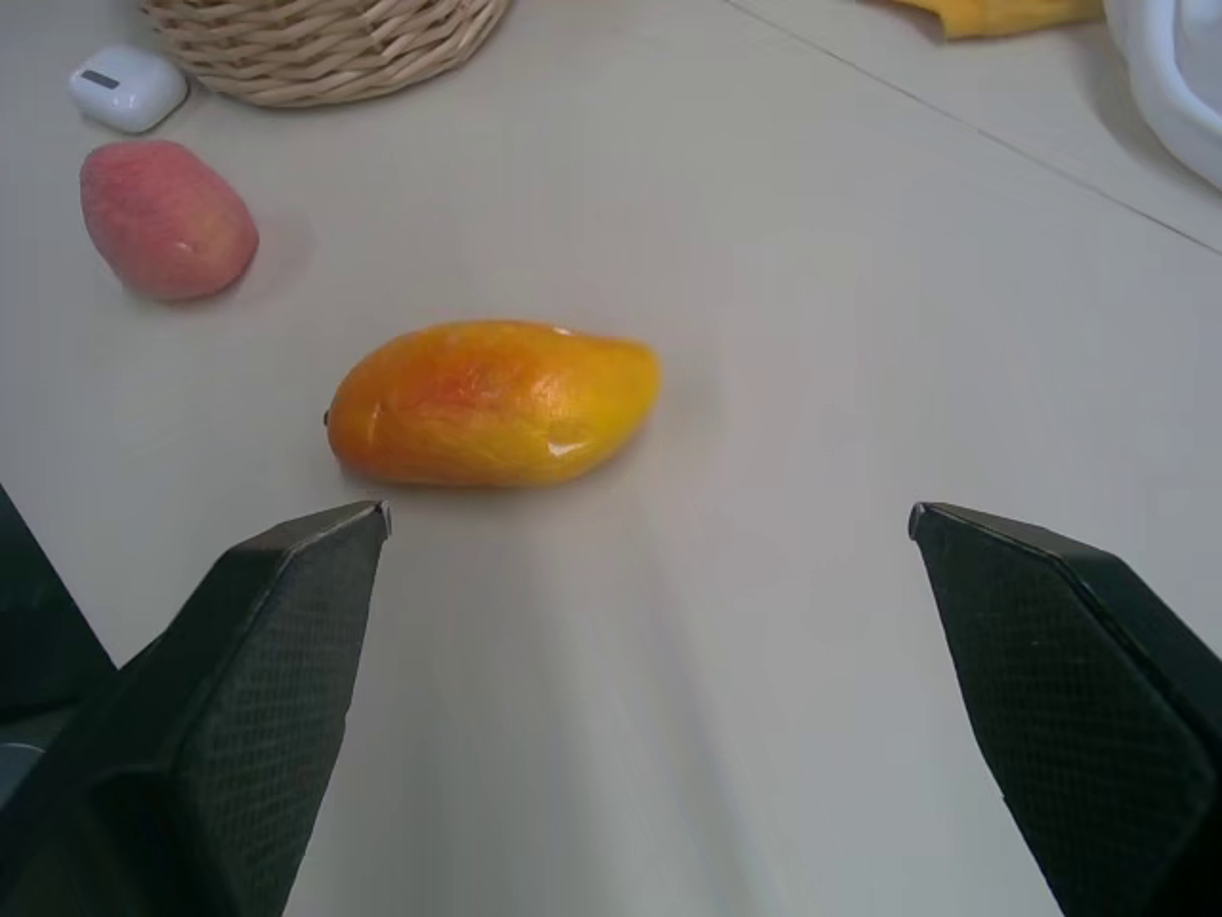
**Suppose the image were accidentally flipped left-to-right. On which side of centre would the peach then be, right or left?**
Right.

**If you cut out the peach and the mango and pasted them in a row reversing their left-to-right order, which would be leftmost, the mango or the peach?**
The mango.

